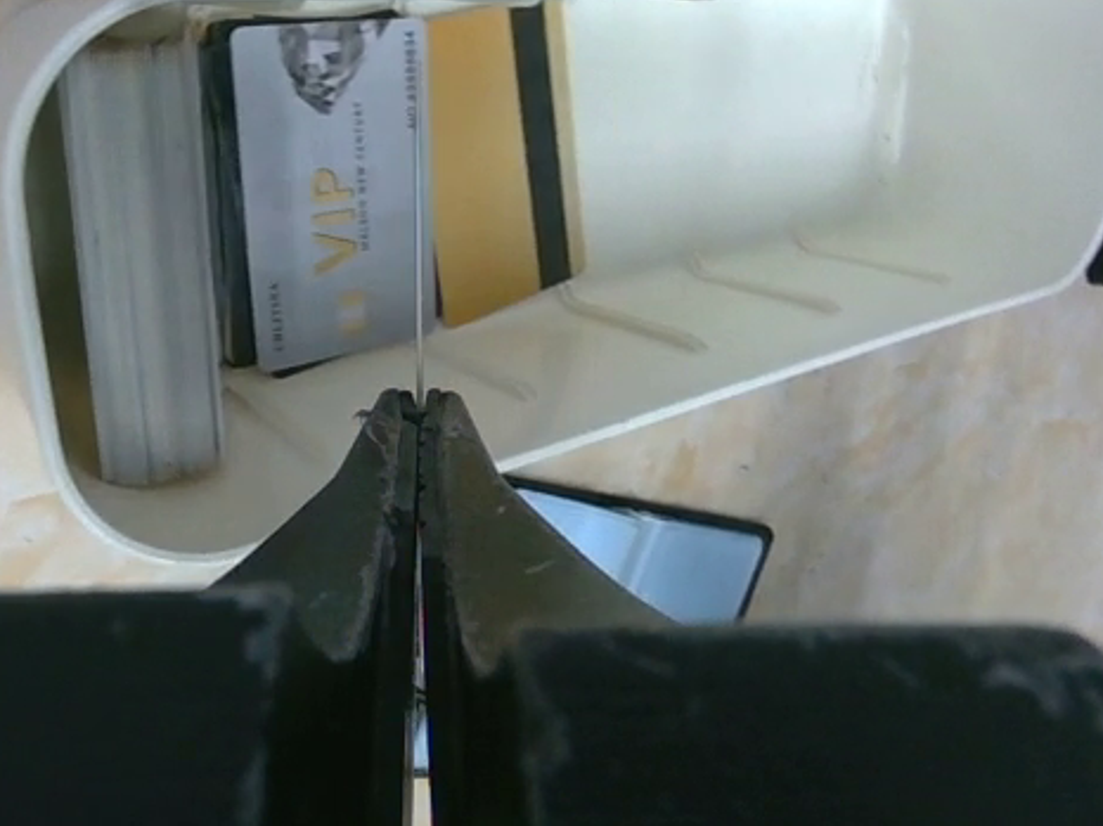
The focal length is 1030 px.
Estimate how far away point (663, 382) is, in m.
0.253
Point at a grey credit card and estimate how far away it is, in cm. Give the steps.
Location: (325, 74)
Edges: (326, 22), (326, 358)
Span in pixels = 358 - 22 = 336 px
Physical span ≈ 8.5 cm
Distance = focal length · physical span / span in pixels = 1030 · 8.5 / 336 = 26.1 cm
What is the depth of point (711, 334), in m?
0.282
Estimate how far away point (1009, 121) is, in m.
0.346
